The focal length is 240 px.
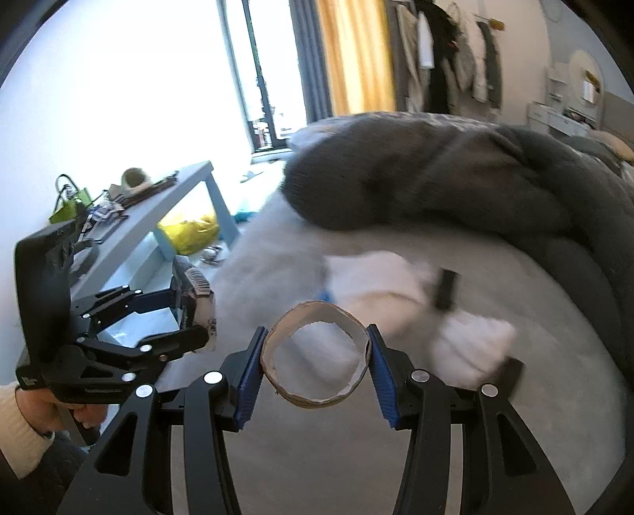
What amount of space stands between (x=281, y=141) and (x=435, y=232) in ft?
7.380

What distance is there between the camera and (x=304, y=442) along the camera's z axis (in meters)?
0.136

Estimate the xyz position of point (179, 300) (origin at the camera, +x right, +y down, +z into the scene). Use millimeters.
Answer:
(-107, 26, 167)

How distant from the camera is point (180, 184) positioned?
0.626m

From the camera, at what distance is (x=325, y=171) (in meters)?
0.263

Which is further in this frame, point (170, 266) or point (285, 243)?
point (170, 266)

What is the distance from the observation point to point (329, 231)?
0.333 m

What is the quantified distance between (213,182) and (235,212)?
51.4 centimetres

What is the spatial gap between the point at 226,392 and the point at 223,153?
2.073 m

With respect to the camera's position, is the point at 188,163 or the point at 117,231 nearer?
the point at 117,231

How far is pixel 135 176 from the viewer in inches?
24.09

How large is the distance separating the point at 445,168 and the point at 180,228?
119.7 centimetres

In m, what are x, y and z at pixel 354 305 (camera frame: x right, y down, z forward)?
(0.026, 0.026, 0.164)

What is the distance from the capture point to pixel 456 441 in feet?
0.388

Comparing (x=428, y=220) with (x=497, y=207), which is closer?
(x=497, y=207)

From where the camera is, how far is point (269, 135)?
2109mm

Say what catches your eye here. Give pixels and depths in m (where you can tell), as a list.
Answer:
- dark grey blanket [455, 185]: 0.231 m
- blue-grey table [158, 214]: 0.546 m
- yellow bag [190, 233]: 1.112 m
- pack [197, 301]: 0.149 m
- bed [568, 403]
- cardboard tape ring [317, 354]

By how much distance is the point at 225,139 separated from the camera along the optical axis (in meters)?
1.743
